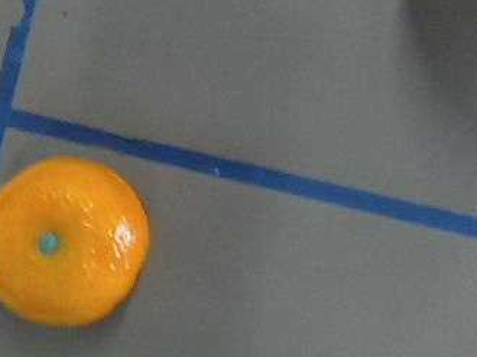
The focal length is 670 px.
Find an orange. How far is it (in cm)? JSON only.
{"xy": [64, 230], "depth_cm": 27.9}
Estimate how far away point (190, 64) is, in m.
0.334
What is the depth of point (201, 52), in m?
0.334
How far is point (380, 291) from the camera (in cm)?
32.5
